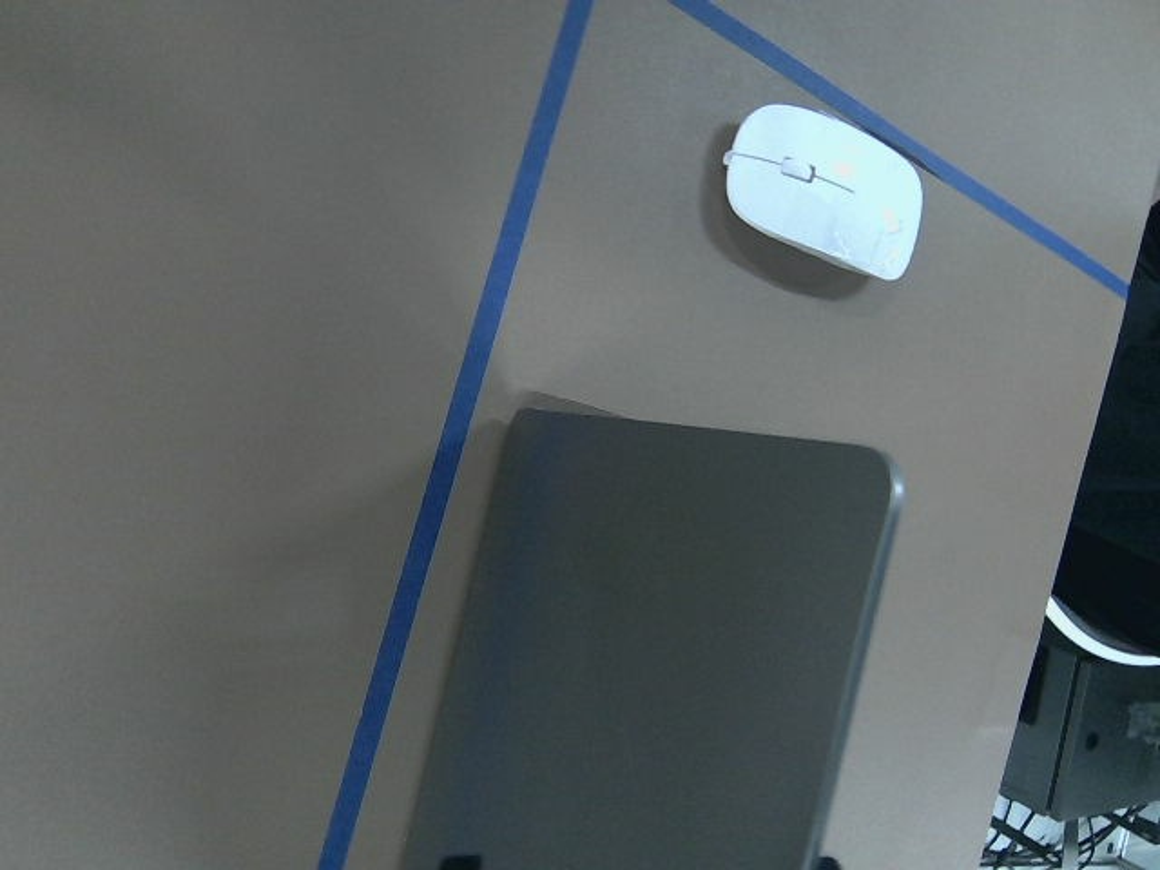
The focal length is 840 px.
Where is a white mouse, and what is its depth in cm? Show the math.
Position in the image: (811, 182)
Opposite edges: (800, 247), (852, 127)
Apparent span = √((852 − 800)² + (247 − 127)²) = 131 px
Physical span ≈ 5.9 cm
Depth = focal length × physical span / apparent span = 840 × 5.9 / 131 = 37.8 cm
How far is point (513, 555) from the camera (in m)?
0.299
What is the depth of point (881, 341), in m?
0.429
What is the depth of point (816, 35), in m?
0.389
